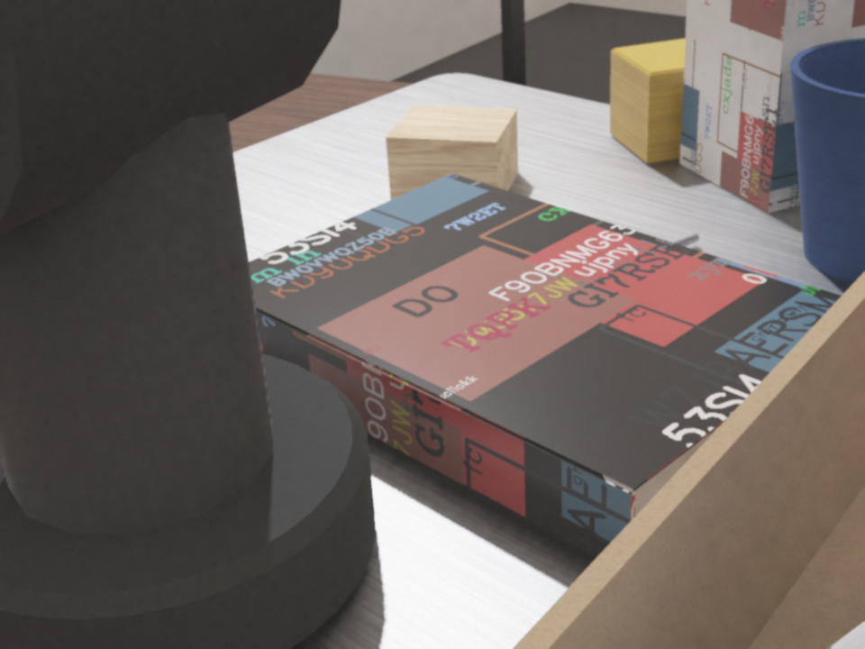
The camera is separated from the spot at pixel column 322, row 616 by 308 millimeters.
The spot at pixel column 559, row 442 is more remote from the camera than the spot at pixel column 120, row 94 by 99 millimeters.
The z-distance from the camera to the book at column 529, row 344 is 381 millimeters.
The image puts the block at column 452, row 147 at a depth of 538 millimeters.
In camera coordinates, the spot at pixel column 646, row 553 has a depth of 223 millimeters.
